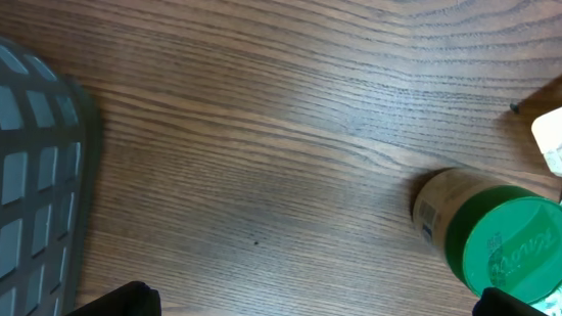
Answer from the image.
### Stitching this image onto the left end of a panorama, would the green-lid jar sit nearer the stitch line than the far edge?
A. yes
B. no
A

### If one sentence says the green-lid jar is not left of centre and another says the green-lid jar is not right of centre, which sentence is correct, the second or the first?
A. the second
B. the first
B

